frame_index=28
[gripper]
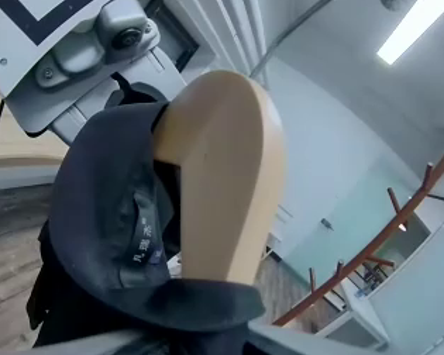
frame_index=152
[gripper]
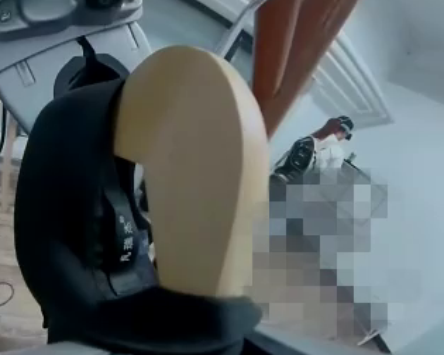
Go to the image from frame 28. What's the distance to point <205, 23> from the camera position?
Point <205, 23> sits about 2.03m away.
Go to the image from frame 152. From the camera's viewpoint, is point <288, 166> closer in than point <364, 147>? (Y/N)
Y
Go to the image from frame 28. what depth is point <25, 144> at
Close to 0.63m.
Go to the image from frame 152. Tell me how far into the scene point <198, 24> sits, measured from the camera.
1.91m from the camera.
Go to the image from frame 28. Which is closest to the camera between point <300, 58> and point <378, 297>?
Point <378, 297> is nearer.
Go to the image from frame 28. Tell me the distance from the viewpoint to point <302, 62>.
Its depth is about 3.20m.
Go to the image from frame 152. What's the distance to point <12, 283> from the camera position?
It's roughly 0.71m from the lens.
